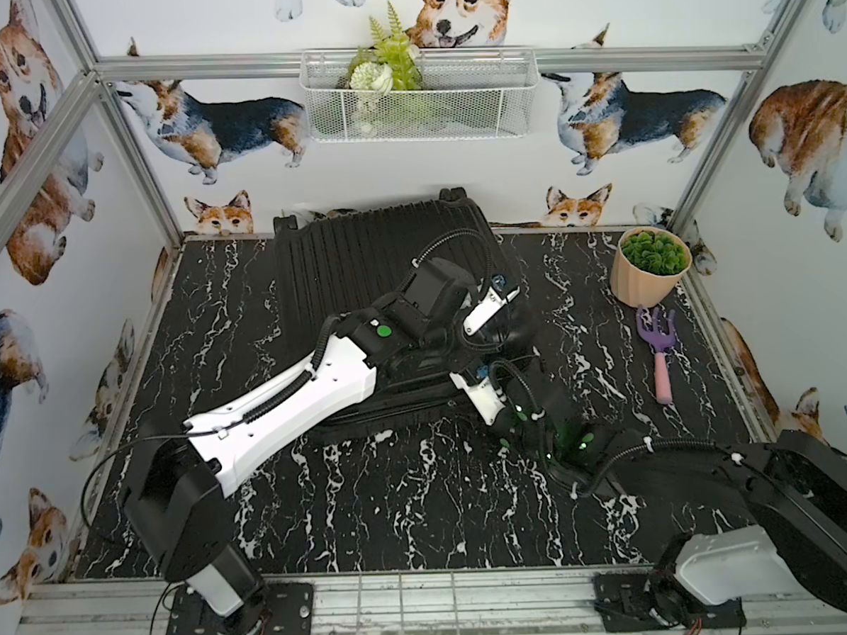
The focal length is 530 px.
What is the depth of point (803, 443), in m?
0.47
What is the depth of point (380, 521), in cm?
83.9
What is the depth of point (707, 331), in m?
1.09
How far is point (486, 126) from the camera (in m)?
0.92
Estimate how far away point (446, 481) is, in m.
0.87
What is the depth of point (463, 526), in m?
0.83
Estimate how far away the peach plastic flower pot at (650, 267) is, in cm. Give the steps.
Edges: (611, 267), (690, 267)
Physical size ≈ 14.7 cm
Size in the image = 690 − 611 = 79 px
Depth = focal length × physical size / size in the image = 530 × 14.7 / 79 = 98.6 cm
